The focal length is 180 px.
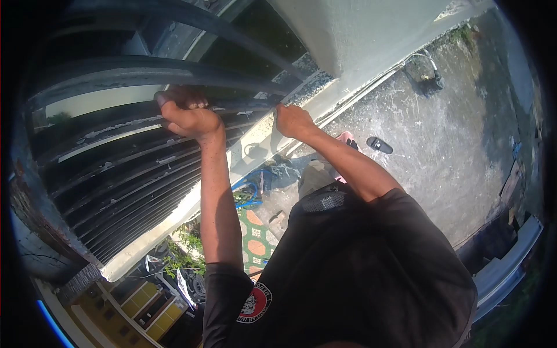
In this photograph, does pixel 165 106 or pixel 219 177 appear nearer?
pixel 165 106

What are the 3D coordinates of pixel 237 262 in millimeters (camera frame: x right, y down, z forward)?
(-91, 172, 321)

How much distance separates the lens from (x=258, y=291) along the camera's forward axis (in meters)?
0.239

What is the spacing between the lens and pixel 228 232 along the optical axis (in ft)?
0.975

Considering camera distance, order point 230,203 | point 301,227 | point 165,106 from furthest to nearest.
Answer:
point 301,227
point 230,203
point 165,106

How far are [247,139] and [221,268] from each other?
0.416m

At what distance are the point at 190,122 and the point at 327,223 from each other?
301 millimetres

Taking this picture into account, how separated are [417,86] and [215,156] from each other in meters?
1.820

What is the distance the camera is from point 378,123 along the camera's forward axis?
1445 millimetres

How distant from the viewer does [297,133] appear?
377 mm

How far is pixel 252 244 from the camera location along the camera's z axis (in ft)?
8.254

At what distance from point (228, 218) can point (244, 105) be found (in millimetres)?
235

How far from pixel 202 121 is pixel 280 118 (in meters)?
0.231

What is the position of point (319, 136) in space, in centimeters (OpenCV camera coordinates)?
(7.5, -8.4, 35.9)

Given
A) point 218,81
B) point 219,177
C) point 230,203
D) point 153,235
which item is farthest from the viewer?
point 153,235

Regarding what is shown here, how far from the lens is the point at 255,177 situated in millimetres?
2056

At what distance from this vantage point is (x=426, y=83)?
3.484 feet

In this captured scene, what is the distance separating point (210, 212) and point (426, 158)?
1966 millimetres

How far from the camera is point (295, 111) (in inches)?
16.11

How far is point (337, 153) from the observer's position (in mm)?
339

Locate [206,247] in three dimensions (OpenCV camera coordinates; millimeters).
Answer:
(-143, 132, 295)

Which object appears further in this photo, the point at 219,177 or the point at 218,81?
the point at 219,177
